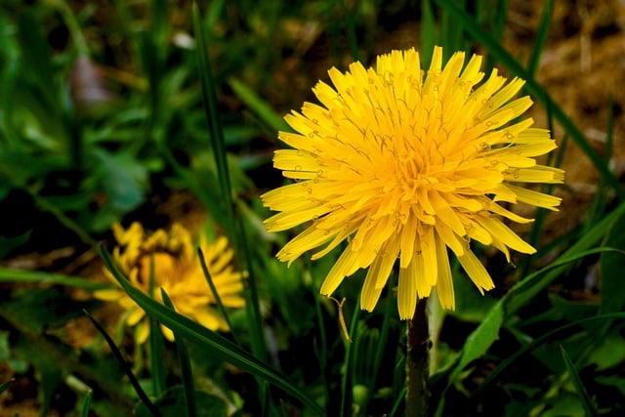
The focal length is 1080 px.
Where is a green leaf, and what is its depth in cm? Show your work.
Position in the image: (511, 308)
Edge pixels: (448, 382), (587, 241)
Span in pixels = sqrt((587 - 448)**2 + (382 - 241)**2) = 198 px
Real span ~ 3.0 cm
Distance from the camera = focal length * real span / span in pixels = 1080 * 3.0 / 198 = 16.4 cm
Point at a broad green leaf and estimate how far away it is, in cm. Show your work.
Position in the image: (480, 339)
Edge pixels: (450, 382), (503, 307)
Span in pixels = sqrt((503 - 450)**2 + (382 - 307)**2) = 92 px
Real span ~ 1.4 cm
Distance from the camera = focal length * real span / span in pixels = 1080 * 1.4 / 92 = 16.4 cm
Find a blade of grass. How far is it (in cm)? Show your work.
Position in the image: (155, 342)
Edge pixels: (151, 253), (159, 395)
Span in pixels = sqrt((159 - 151)**2 + (395 - 253)**2) = 142 px
Real span ~ 2.3 cm
Distance from the camera = focal length * real span / span in pixels = 1080 * 2.3 / 142 = 17.5 cm
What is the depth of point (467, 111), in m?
0.152
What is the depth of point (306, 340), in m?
0.192
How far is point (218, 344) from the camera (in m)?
0.150
